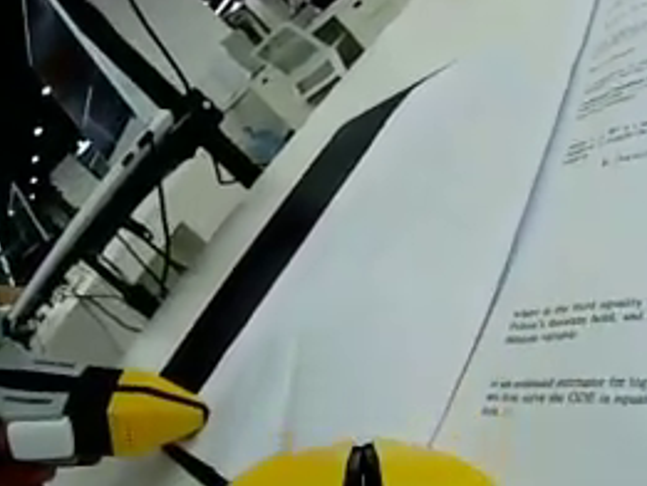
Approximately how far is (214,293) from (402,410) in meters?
0.29

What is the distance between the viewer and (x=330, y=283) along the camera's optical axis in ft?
0.80

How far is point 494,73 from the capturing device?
0.28m

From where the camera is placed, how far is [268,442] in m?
0.18

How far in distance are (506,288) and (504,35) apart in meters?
0.25

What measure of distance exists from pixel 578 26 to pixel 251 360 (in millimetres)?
238

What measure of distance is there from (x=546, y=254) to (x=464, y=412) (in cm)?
5.1

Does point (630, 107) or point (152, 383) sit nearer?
point (630, 107)

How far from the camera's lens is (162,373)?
1.194 feet

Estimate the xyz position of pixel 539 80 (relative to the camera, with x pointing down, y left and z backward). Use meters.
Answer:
(-0.075, -0.100, -0.221)

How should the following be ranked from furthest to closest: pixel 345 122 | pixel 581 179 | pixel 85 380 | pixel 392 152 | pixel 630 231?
pixel 345 122
pixel 392 152
pixel 85 380
pixel 581 179
pixel 630 231

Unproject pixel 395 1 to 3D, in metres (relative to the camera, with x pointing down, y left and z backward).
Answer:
(-1.265, -0.368, -2.524)

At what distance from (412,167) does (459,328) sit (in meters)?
0.14

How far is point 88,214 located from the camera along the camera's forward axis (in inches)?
18.96

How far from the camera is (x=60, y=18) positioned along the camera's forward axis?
46.5 centimetres

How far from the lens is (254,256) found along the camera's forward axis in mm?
398

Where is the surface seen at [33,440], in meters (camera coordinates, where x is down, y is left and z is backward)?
(0.089, 0.131, -0.198)

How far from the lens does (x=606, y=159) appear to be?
0.14 meters

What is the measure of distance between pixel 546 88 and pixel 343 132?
270mm

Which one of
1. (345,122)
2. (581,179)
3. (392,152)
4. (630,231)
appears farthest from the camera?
(345,122)

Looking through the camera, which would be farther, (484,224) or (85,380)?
(85,380)

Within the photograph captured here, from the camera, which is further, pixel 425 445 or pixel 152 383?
pixel 152 383

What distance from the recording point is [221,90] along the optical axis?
14.353ft
